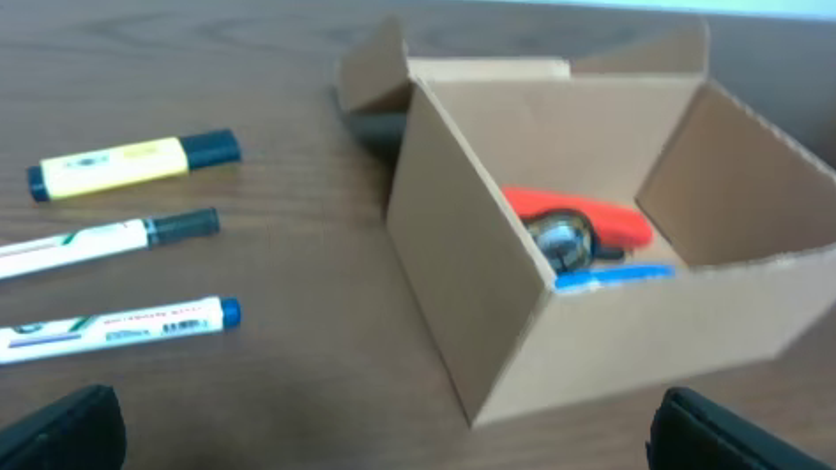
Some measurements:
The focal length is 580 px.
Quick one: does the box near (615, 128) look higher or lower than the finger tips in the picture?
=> higher
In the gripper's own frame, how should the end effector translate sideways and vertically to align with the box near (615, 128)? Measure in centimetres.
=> right by 14.1 centimeters and down by 3.2 centimeters
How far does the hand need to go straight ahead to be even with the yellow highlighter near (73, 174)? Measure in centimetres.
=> 22.1 centimeters
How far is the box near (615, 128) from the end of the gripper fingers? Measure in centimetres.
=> 30.1 centimeters
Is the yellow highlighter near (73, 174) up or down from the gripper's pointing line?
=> down
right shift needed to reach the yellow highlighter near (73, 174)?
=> no
